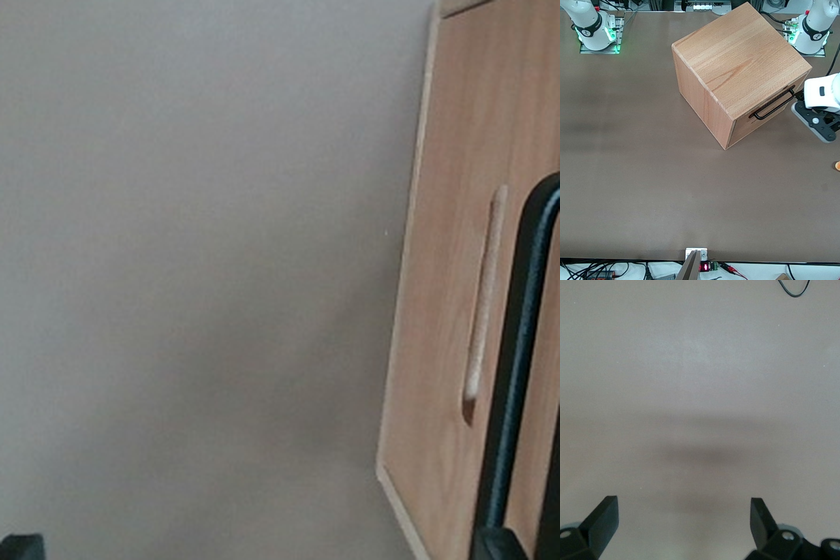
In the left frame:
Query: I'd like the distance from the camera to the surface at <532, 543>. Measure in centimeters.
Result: 26.7
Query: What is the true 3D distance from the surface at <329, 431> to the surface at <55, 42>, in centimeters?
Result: 31.5
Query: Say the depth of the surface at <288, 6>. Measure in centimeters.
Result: 45.3
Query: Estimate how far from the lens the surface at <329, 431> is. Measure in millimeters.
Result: 523
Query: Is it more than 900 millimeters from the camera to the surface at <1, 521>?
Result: No
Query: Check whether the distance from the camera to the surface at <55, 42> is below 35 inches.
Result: Yes
